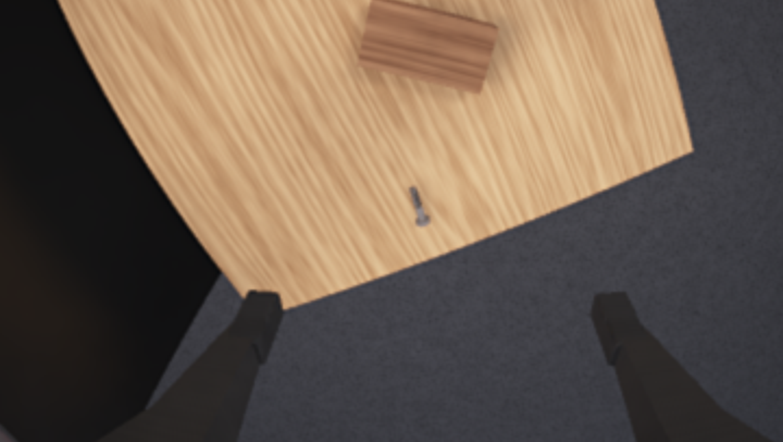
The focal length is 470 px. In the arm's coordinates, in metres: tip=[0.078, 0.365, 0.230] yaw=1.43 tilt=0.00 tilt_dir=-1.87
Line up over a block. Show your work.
Block: pixel (427, 44)
Spot straight below the gripper: (439, 54)
Error right in the image ≈ -0.010 m
Error up in the image ≈ 0.009 m
Image right, in the arm's axes = (cos(yaw), sin(yaw)) = (cos(1.43), sin(1.43)) = (0.140, 0.990)
Image up, in the arm's axes = (-sin(yaw), cos(yaw)) = (-0.990, 0.140)
Move = error right · image right + error up · image up = -0.010 · (0.140, 0.990) + 0.009 · (-0.990, 0.140) = (-0.010, -0.009) m
Goal = tip + move = (0.078, 0.365) + (-0.010, -0.009) = (0.068, 0.356) m
Length of the move = √((-0.010)² + (-0.009)²) = 0.013 m
Lined up before the move (within 0.02 m)? 0.013 < 0.02, so yes
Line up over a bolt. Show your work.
Bolt: pixel (418, 207)
Spot straight below the gripper: (439, 54)
Error right in the image ≈ -0.020 m
Error up in the image ≈ -0.154 m
Image right, in the arm's axes = (cos(yaw), sin(yaw)) = (cos(1.43), sin(1.43)) = (0.140, 0.990)
Image up, in the arm's axes = (-sin(yaw), cos(yaw)) = (-0.990, 0.140)
Move = error right · image right + error up · image up = -0.020 · (0.140, 0.990) + (-0.154) · (-0.990, 0.140) = (0.150, -0.041) m
Goal = tip + move = (0.078, 0.365) + (0.150, -0.041) = (0.228, 0.324) m
Length of the move = √(0.150² + (-0.041)²) = 0.156 m
Lined up before the move (within 0.02 m)? 0.156 ≥ 0.02, so no
